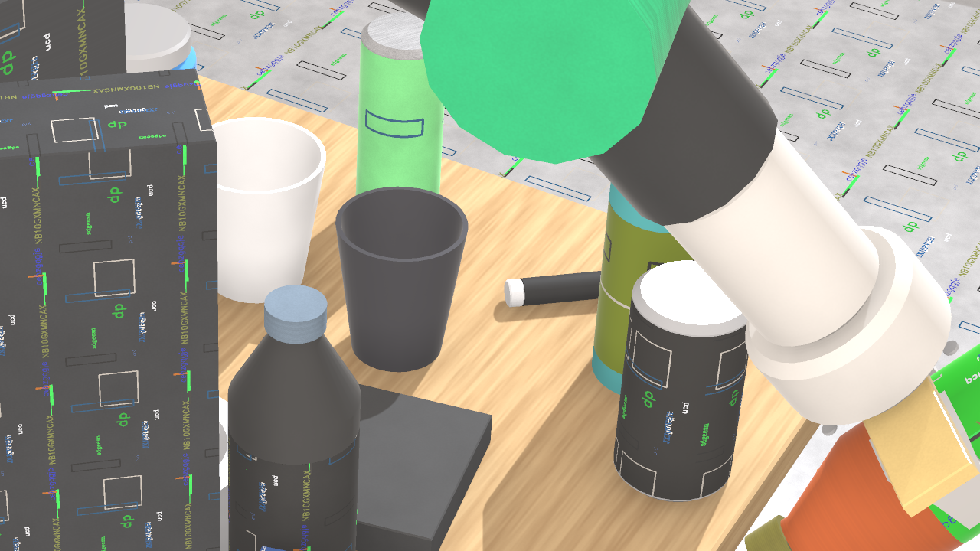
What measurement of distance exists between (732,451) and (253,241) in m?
0.31

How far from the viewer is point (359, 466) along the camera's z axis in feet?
4.29

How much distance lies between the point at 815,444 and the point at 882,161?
56.8cm

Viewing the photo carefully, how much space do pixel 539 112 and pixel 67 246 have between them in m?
0.41

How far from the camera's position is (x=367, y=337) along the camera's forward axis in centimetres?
140.0

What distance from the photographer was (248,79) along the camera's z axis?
3020 millimetres

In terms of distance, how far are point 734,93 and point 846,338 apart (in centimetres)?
9.0

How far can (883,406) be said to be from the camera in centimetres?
73.0

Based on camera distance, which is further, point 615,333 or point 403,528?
point 615,333

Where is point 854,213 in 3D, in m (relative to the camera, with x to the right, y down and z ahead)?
(0.430, -0.073, 2.854)

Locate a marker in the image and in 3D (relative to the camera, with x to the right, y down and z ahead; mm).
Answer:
[552, 288], at (38, 8, 1465)

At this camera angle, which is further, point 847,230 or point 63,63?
point 63,63

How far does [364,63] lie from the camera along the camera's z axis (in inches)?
57.77

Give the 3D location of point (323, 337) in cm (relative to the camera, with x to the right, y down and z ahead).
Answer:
(-8.0, 3.0, 116.9)

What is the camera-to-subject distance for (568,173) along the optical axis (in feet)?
9.48

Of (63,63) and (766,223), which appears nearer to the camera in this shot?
(766,223)

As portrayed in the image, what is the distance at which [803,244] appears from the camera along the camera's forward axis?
70.2 cm

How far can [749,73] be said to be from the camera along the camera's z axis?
3.10 m

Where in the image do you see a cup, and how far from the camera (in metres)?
(265, 219), 1.413 metres
